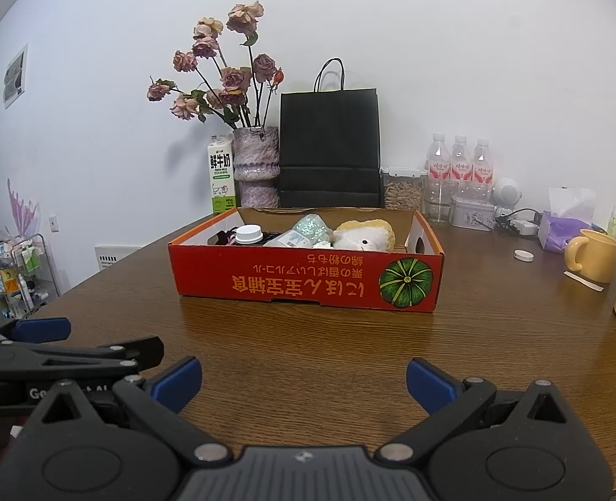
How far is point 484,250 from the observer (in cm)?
55.6

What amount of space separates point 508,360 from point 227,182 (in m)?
0.84

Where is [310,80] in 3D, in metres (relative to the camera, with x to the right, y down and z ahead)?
(0.009, -0.500, 0.831)

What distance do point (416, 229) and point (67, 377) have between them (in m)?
0.50

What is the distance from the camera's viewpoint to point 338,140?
0.77 m

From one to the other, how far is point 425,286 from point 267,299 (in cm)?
18.7

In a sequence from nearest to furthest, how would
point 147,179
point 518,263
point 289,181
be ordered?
point 518,263
point 289,181
point 147,179

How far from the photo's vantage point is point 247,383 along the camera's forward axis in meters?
0.25

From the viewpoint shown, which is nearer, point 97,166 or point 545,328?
point 545,328

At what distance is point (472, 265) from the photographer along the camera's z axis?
1.585 feet

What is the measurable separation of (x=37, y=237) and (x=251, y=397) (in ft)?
6.42

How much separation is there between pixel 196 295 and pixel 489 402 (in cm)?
38.6

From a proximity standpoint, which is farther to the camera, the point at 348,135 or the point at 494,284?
the point at 348,135

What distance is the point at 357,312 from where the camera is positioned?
35.7 cm

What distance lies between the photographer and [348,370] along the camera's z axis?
261 mm

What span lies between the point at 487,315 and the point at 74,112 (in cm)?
168.0

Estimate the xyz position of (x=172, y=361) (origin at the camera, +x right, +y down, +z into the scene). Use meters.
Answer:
(-0.133, 0.106, 0.274)

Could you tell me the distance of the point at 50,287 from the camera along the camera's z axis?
1487mm

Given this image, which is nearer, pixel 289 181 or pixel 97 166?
pixel 289 181

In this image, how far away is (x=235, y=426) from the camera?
0.20 meters

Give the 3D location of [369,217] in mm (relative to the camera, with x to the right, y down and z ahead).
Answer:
(109, -59, 552)

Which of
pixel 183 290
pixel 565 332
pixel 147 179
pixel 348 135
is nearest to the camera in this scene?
pixel 565 332

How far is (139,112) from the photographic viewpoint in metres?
1.01
